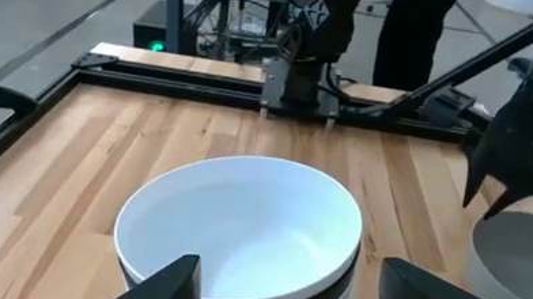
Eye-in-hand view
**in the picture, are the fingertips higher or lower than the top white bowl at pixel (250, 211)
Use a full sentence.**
The fingertips are lower in the picture.

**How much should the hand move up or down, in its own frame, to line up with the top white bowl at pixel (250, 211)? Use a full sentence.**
The gripper's vertical error to the top white bowl at pixel (250, 211), expressed in its own frame, is 5.8 cm down.

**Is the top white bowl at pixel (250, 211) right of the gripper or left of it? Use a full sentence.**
In this image, the top white bowl at pixel (250, 211) sits on the gripper's left.

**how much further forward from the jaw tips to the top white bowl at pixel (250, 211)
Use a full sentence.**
Ignoring sideways offset, the top white bowl at pixel (250, 211) is ahead of the fingertips along the approach axis by 19.6 cm.

